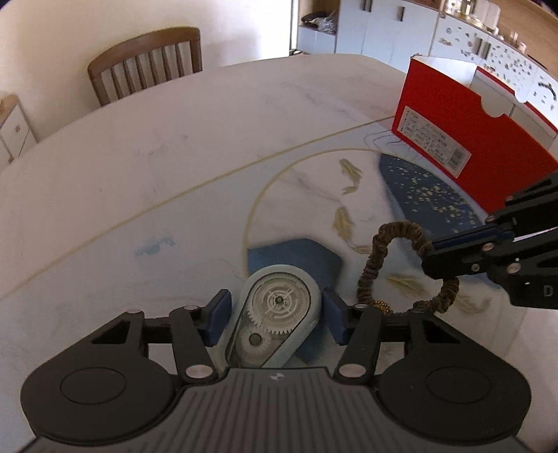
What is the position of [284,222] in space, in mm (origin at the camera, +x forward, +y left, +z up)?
(210, -7, 8)

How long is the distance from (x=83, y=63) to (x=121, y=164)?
87.1 cm

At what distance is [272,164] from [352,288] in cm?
14.2

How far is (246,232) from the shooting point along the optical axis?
203mm

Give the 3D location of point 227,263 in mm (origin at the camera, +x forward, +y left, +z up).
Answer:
(188, 35, -22)

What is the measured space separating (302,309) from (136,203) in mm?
180

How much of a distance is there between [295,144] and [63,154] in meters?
0.331

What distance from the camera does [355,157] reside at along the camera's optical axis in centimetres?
26.4

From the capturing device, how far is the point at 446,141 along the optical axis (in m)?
0.237

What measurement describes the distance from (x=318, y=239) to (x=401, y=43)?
7.439 ft

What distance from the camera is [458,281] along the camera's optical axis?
0.442 feet

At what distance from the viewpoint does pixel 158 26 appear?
70.8 centimetres

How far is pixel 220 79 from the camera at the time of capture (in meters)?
0.381

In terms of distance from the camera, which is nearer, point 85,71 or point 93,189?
point 93,189

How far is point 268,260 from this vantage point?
190 mm

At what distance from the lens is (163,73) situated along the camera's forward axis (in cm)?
83.7

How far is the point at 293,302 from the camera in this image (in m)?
0.145

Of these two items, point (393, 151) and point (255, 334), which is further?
point (393, 151)

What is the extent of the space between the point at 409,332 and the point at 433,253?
0.080 metres

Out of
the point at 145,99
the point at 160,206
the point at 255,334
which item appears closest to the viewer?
the point at 255,334

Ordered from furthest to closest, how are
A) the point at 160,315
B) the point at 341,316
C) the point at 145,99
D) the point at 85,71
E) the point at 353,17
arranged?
1. the point at 353,17
2. the point at 85,71
3. the point at 145,99
4. the point at 160,315
5. the point at 341,316

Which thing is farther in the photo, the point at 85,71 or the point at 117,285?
the point at 85,71

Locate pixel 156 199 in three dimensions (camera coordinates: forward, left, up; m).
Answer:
(0.222, 0.110, 0.030)
